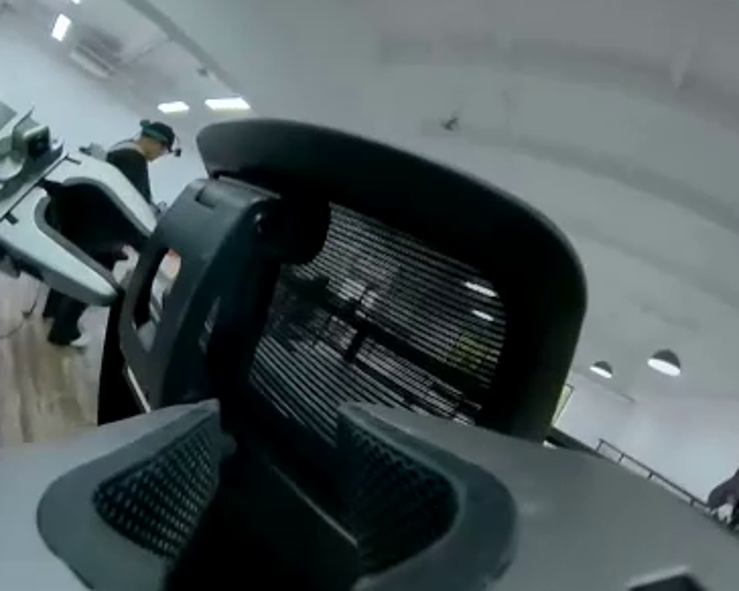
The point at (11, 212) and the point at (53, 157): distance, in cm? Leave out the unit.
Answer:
5.8
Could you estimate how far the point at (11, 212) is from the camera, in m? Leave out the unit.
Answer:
0.100
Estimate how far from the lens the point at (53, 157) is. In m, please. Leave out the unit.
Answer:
0.128
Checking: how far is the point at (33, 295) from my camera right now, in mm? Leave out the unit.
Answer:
1607
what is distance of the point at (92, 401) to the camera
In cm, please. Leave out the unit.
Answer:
137.2
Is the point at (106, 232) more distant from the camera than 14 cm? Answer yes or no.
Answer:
yes
